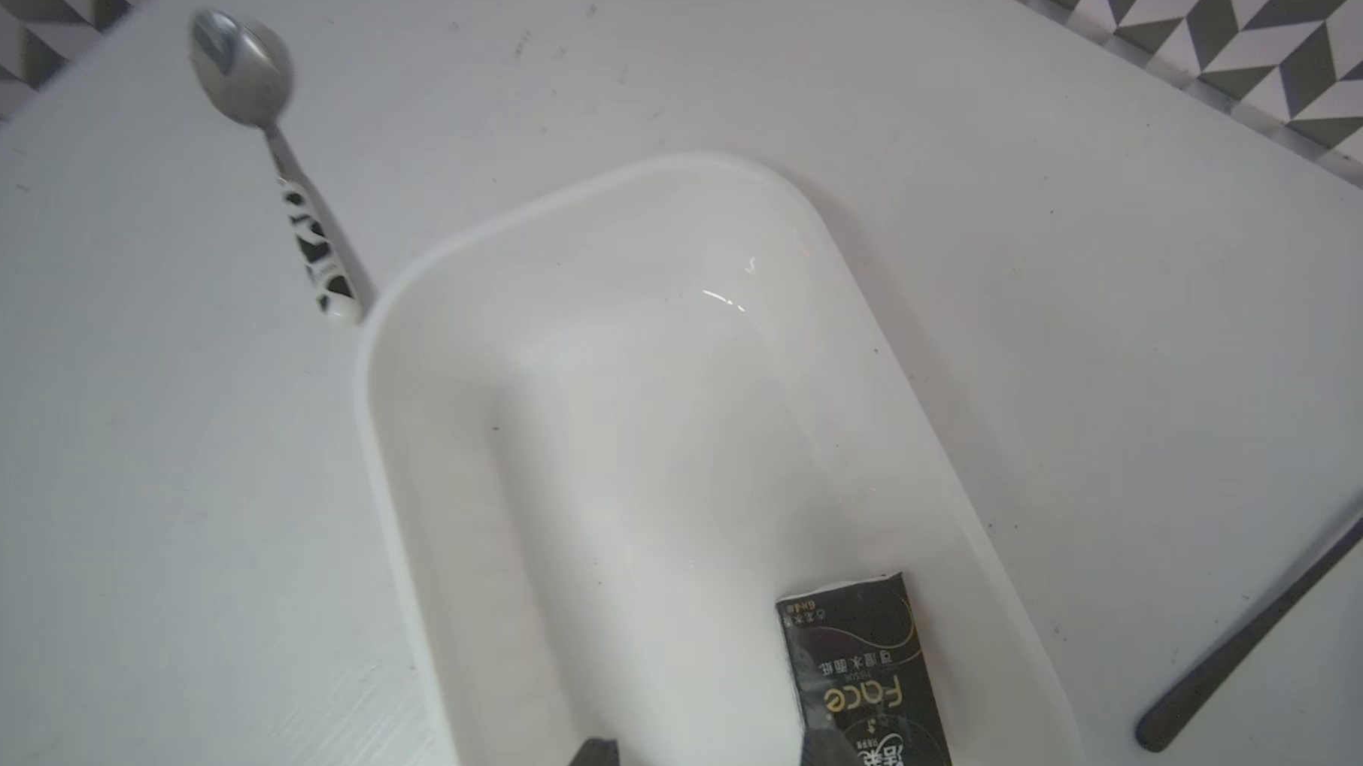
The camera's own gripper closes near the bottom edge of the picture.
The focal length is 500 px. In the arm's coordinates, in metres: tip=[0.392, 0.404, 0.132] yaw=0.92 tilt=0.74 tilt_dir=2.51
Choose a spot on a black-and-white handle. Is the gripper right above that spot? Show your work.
Black-and-white handle: pixel (301, 218)
Spot straight below the gripper: (679, 675)
Gap right in the picture ≈ -0.191 m
Gap up in the picture ≈ 0.200 m
Picture right, in the arm's axes = (cos(yaw), sin(yaw)) = (cos(0.92), sin(0.92)) = (0.606, 0.796)
Picture up, in the arm's axes = (-sin(yaw), cos(yaw)) = (-0.796, 0.606)
Move = gap right × picture right + gap up × picture up = -0.191 × (0.606, 0.796) + 0.200 × (-0.796, 0.606) = (-0.275, -0.031) m
New position = tip + move = (0.392, 0.404) + (-0.275, -0.031) = (0.117, 0.373) m
Distance to move = √((-0.275)² + (-0.031)²) = 0.277 m
Lined up (within 0.02 m)? 0.277 ≥ 0.02, so no
